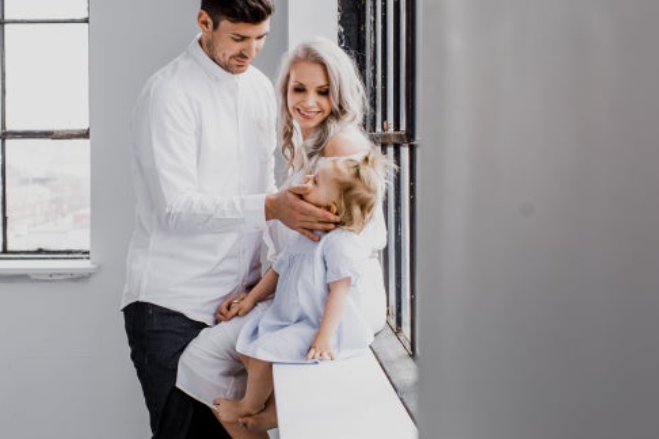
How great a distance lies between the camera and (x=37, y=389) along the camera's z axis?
11.5 ft

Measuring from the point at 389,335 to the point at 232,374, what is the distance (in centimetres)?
46

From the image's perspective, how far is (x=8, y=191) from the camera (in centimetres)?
361

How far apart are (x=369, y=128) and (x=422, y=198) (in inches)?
88.7

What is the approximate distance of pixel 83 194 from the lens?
3610mm

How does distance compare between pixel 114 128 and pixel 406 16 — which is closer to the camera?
pixel 406 16

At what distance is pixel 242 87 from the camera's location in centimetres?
217

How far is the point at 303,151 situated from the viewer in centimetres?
203

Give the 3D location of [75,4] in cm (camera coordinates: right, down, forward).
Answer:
(-104, -88, 359)

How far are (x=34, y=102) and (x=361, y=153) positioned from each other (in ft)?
7.10

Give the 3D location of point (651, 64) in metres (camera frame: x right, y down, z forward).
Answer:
(0.07, -0.04, 0.21)

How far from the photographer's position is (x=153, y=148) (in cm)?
198

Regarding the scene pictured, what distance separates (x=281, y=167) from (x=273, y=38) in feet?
1.59

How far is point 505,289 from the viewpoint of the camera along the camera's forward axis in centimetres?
32

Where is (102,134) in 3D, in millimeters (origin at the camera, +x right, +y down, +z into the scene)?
(-878, -327, 3416)

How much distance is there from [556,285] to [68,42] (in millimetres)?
3589

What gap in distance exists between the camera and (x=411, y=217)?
2.13 metres

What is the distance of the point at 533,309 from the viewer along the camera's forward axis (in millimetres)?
287

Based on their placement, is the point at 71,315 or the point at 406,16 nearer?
the point at 406,16

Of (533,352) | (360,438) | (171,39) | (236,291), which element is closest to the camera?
(533,352)

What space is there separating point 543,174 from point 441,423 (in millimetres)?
173

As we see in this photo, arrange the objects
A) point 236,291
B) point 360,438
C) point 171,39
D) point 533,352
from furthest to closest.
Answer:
point 171,39 → point 236,291 → point 360,438 → point 533,352

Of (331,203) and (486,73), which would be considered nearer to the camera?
(486,73)
